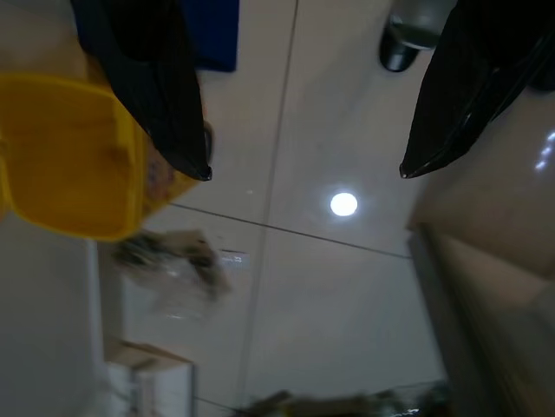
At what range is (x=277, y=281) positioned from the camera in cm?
78.0

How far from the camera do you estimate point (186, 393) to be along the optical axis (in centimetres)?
90.1

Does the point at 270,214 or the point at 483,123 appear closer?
the point at 483,123

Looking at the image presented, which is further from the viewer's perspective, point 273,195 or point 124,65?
point 273,195

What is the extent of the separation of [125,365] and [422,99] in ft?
3.049

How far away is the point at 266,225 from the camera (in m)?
0.745

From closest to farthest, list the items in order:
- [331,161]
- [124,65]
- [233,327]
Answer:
1. [124,65]
2. [331,161]
3. [233,327]

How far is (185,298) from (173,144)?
2.290 ft

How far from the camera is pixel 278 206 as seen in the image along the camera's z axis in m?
0.727

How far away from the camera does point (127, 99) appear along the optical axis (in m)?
0.073

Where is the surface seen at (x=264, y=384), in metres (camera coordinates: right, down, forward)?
(-0.035, 0.431, 0.872)

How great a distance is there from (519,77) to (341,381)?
2.931 feet

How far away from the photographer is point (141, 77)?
6.8 centimetres

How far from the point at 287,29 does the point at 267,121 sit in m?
0.164

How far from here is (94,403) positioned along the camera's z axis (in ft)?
2.797

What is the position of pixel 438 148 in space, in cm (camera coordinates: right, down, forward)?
(4.2, -1.8, 9.1)

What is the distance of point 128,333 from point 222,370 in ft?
0.852

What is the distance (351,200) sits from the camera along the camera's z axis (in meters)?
0.697

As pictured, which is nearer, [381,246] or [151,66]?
[151,66]

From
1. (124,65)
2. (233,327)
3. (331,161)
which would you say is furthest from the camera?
(233,327)

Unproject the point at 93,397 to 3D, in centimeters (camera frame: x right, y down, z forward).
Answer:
(-45.6, 45.1, 84.3)

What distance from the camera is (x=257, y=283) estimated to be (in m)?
0.789
